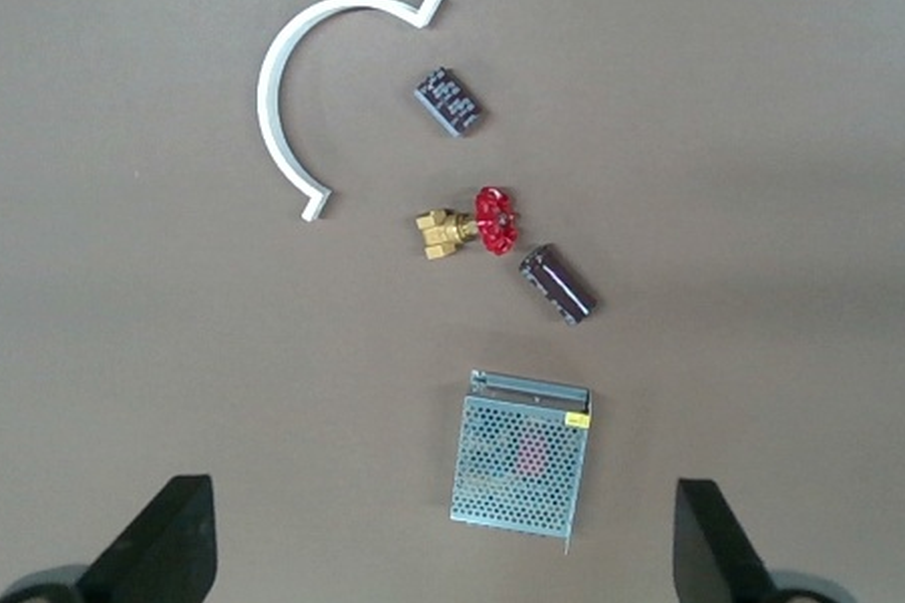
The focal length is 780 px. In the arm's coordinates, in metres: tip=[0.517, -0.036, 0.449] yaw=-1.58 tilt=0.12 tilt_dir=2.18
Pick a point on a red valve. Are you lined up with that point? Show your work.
Red valve: at (497, 224)
Going straight down, the gripper lands at: (537, 214)
Gap right in the picture ≈ -0.028 m
Gap up in the picture ≈ 0.000 m
Picture right, in the arm's axes = (cos(yaw), sin(yaw)) = (cos(-1.58), sin(-1.58)) = (-0.009, -1.000)
Picture up, in the arm's axes = (-sin(yaw), cos(yaw)) = (1.000, -0.009)
Move = gap right × picture right + gap up × picture up = -0.028 × (-0.009, -1.000) + 0.000 × (1.000, -0.009) = (0.000, 0.028) m
New position = tip + move = (0.517, -0.036) + (0.000, 0.028) = (0.517, -0.008) m
Distance to move = √(0.000² + 0.028²) = 0.028 m
Lined up (within 0.02 m)? 0.028 ≥ 0.02, so no
